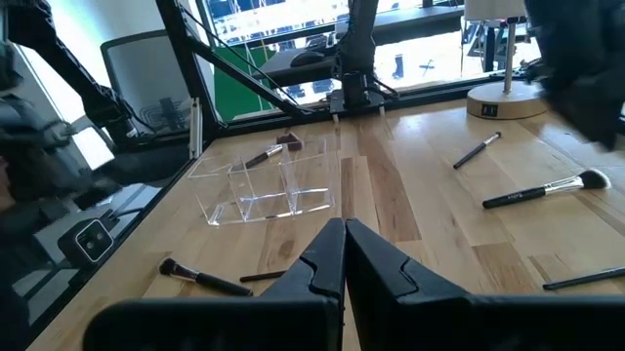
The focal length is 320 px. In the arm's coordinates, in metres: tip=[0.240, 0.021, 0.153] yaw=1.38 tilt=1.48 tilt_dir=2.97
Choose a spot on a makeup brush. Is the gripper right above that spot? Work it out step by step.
Makeup brush: pixel (172, 269)
Going straight down, the gripper lands: below the image
Gap right in the image ≈ -0.217 m
Gap up in the image ≈ 0.192 m
Image right, in the arm's axes = (cos(yaw), sin(yaw)) = (cos(1.38), sin(1.38)) = (0.190, 0.982)
Image up, in the arm's axes = (-sin(yaw), cos(yaw)) = (-0.982, 0.190)
Move = gap right * image right + gap up * image up = -0.217 * (0.190, 0.982) + 0.192 * (-0.982, 0.190) = (-0.230, -0.177) m
Target = tip + move = (0.240, 0.021) + (-0.230, -0.177) = (0.010, -0.156) m
Distance to move = sqrt((-0.230)^2 + (-0.177)^2) = 0.290 m
Lined up (within 0.02 m)? 0.290 >= 0.02, so no
